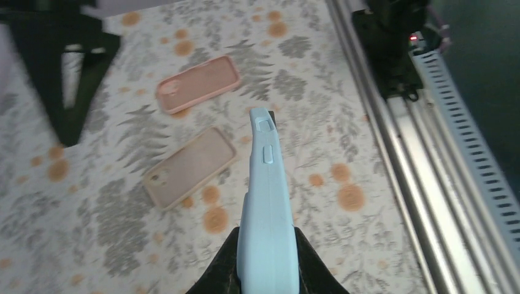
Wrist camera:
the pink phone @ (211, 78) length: 15.8 centimeters
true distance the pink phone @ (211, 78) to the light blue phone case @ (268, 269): 47.4 centimeters
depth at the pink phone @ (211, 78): 50.2 centimeters
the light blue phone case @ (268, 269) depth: 6.5 centimeters
